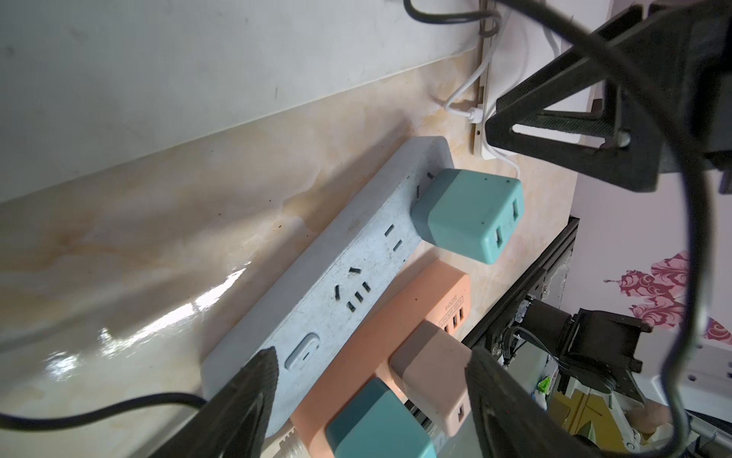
<question>Give the lateral move that would center the gripper on the grey power strip at (x=337, y=273). (in mm)</question>
<answer>Left: 15 millimeters.</answer>
<question>For the grey power strip at (x=337, y=273), give the up-or-down offset from the gripper's boresight in the wrist image. (in mm)</question>
<answer>Up: 11 millimeters.</answer>
<question>Estimate the camera's range to the grey power strip at (x=337, y=273). (in mm)</question>
<answer>124 millimeters.</answer>
